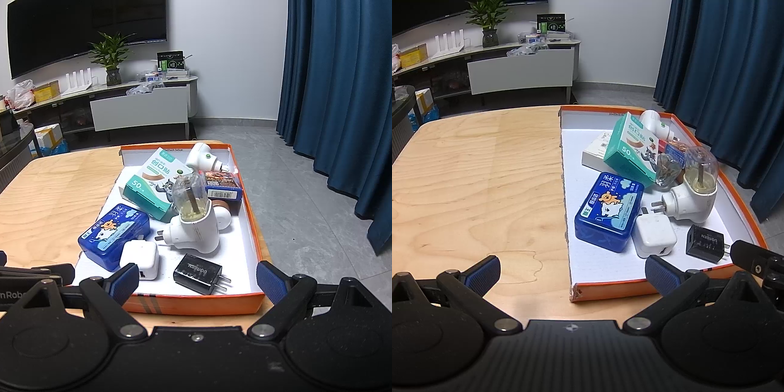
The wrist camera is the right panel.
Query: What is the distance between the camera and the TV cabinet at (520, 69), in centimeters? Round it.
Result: Roughly 109 centimeters
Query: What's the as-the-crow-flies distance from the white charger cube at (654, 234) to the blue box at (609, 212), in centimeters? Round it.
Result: Roughly 5 centimeters
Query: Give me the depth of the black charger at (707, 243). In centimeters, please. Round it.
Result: Roughly 23 centimeters
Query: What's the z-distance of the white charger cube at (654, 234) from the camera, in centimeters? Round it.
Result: Roughly 23 centimeters
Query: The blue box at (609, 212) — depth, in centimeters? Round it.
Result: Roughly 24 centimeters
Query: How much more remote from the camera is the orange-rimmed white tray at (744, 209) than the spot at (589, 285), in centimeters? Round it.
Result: Roughly 8 centimeters
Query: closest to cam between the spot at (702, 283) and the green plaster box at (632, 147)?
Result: The spot at (702, 283)
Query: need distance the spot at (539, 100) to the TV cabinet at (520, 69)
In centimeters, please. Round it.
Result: Roughly 40 centimeters
